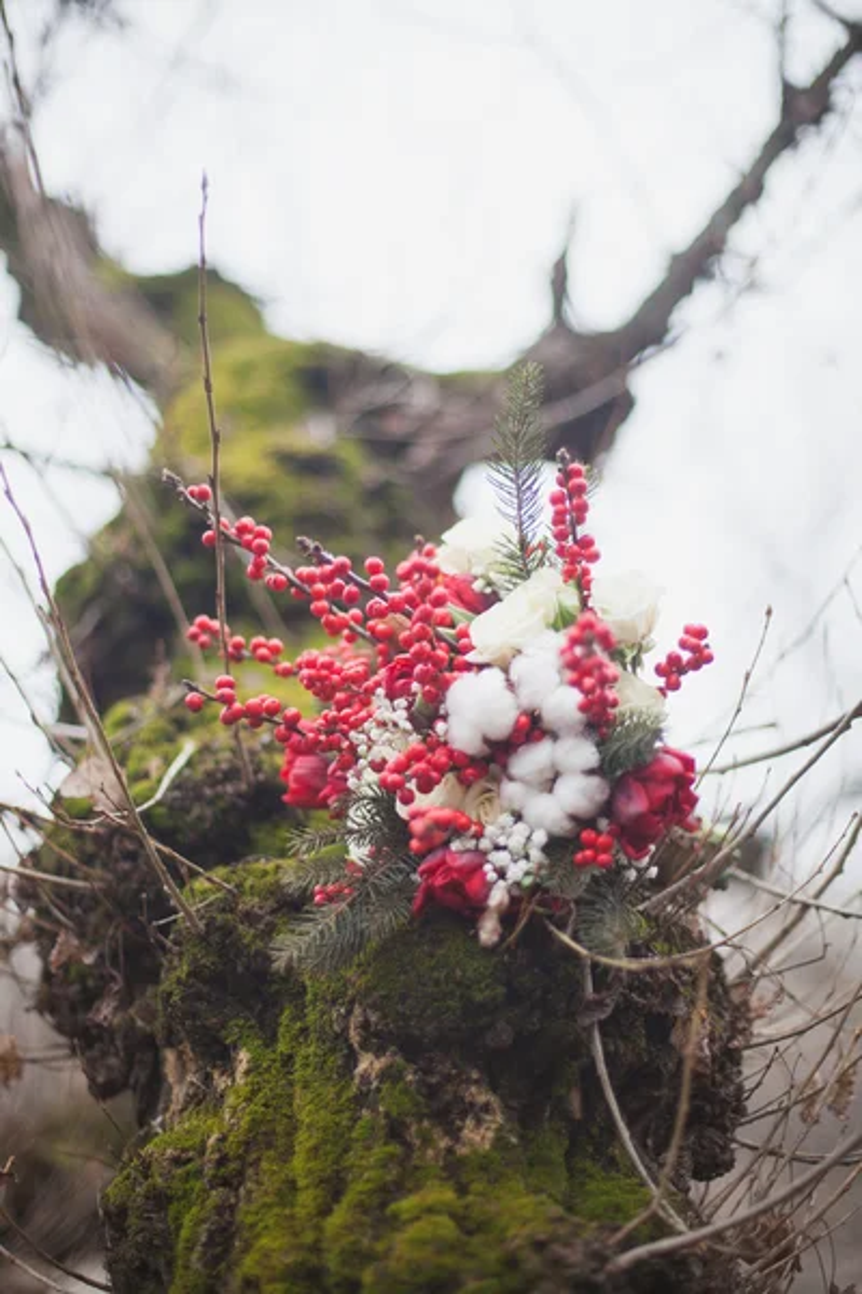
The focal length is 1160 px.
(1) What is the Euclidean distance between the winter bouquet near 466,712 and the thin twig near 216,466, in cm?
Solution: approximately 25.6 centimeters
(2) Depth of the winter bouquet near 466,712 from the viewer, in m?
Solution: approximately 0.730 meters
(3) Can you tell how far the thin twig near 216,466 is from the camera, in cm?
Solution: approximately 81.4 centimeters
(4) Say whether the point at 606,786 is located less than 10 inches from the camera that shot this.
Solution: no
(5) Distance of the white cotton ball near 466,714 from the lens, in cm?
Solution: approximately 73.0 centimeters
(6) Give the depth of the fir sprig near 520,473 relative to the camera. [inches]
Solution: approximately 30.9 inches
